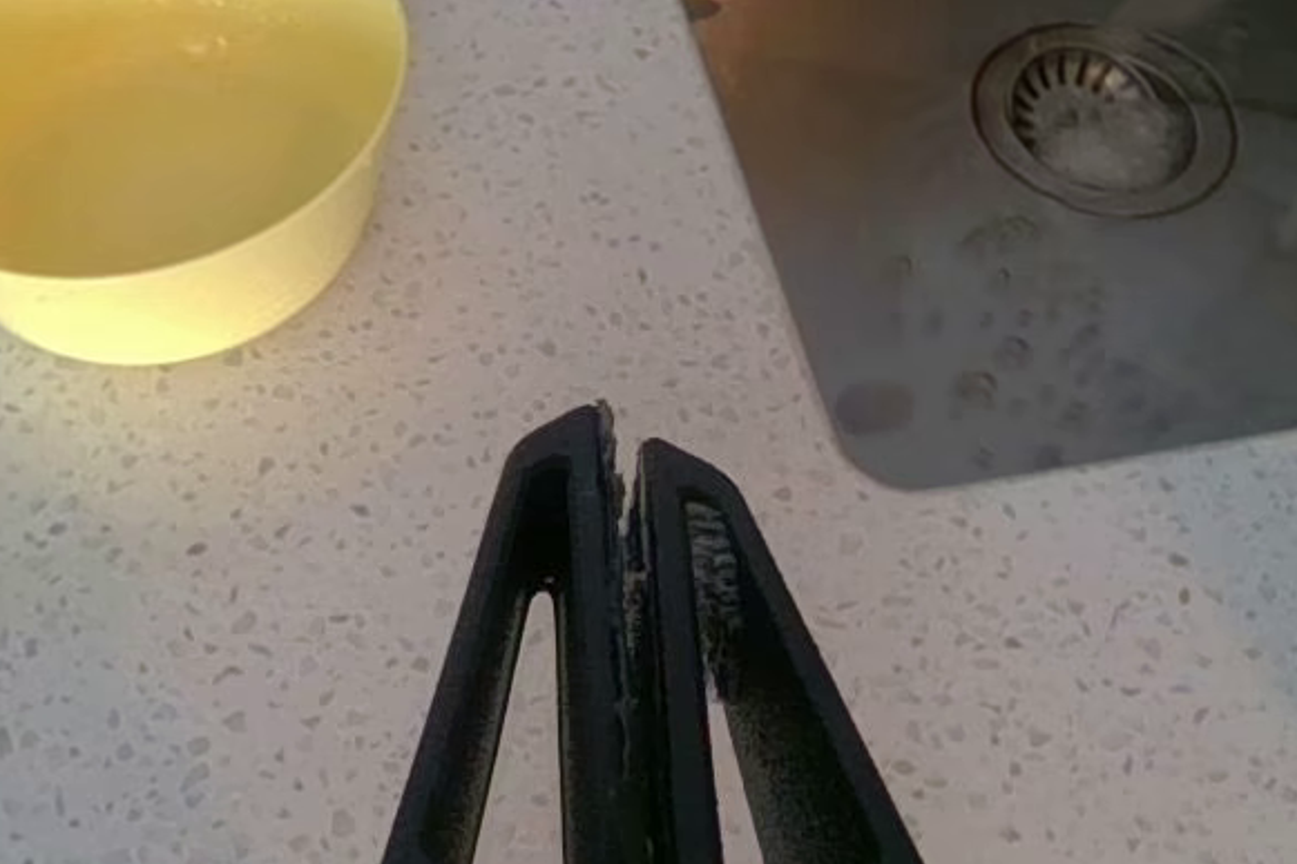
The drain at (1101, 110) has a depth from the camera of 663 mm.
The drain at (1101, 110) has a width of 111 mm.
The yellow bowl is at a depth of 354 mm.
